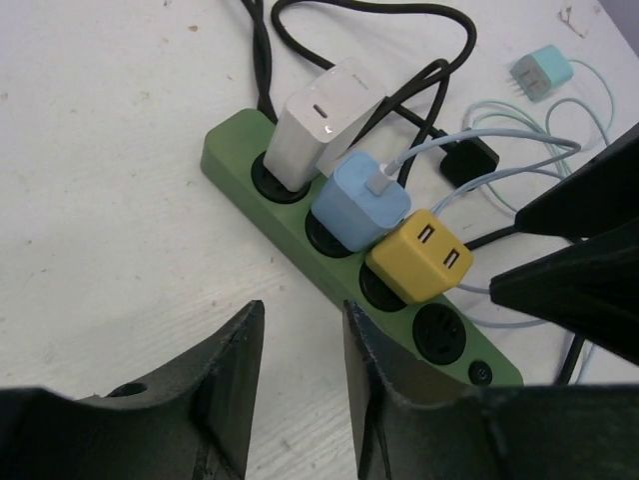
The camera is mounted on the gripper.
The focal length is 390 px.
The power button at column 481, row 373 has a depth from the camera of 0.23 m.
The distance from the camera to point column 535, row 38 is 0.43 m.
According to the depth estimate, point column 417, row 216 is 0.20 m from the camera.
